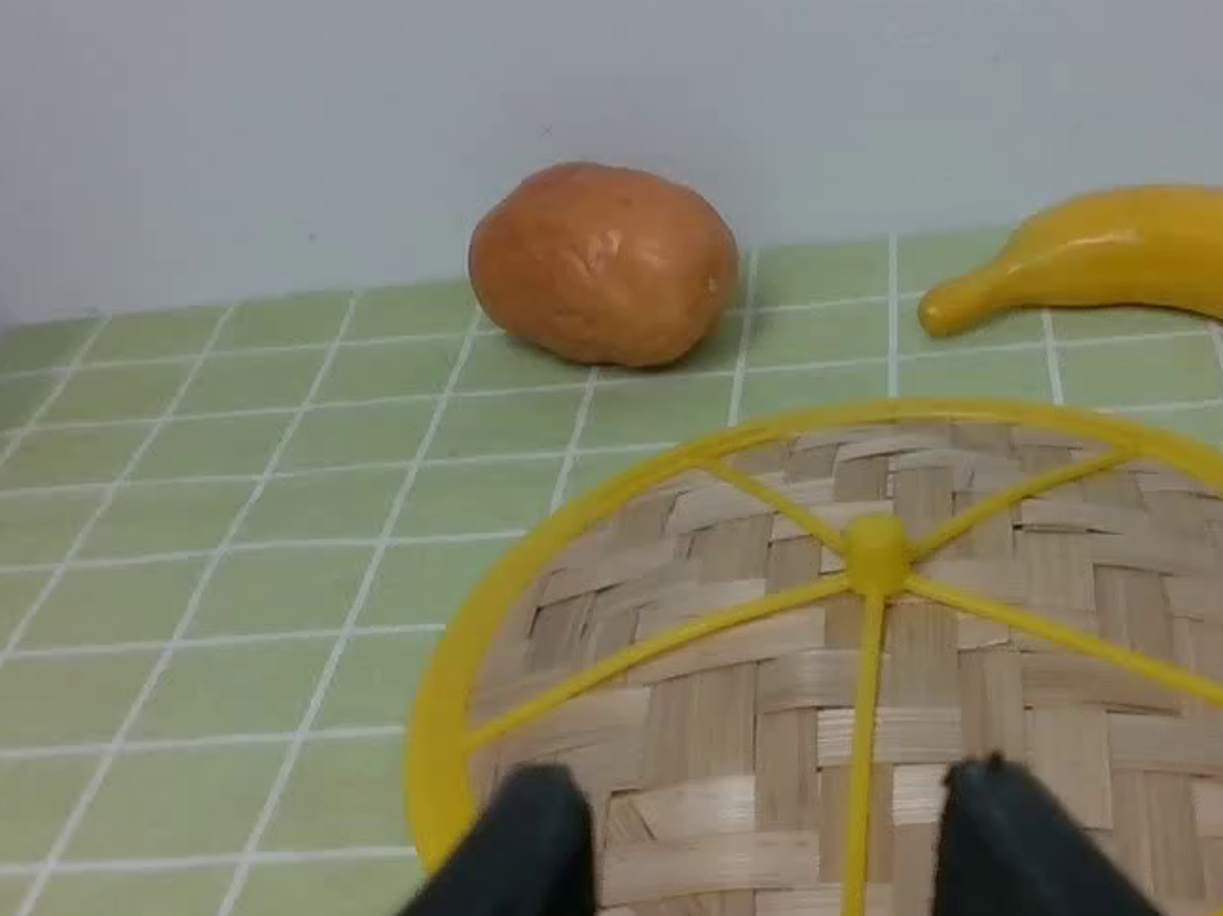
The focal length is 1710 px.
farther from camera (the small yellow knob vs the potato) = the potato
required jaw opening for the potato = 82 mm
